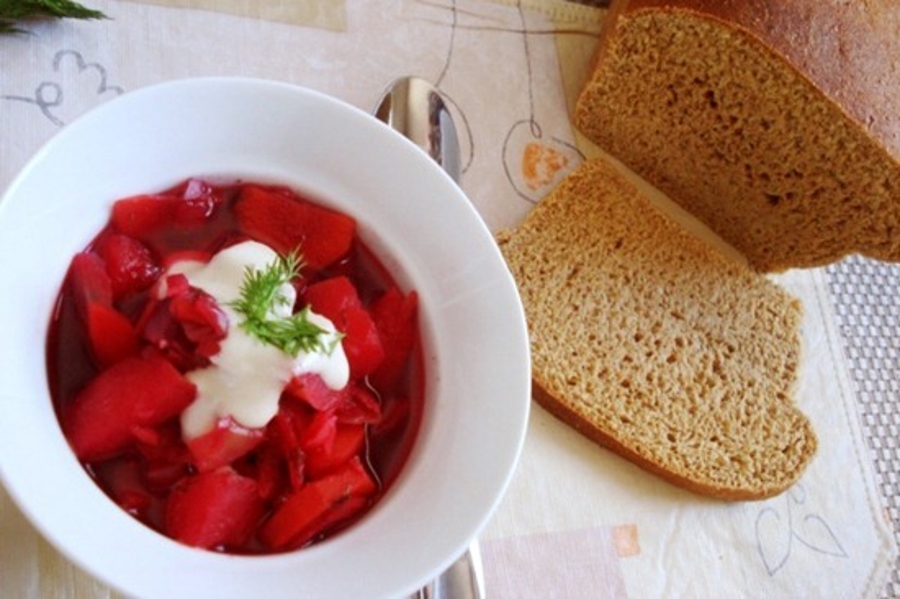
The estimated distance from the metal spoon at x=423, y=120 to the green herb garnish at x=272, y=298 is 6.7 inches.
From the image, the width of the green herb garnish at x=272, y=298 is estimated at 0.9 inches.
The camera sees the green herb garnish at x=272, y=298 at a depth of 16.0 inches.
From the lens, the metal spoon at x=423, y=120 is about 22.0 inches away.
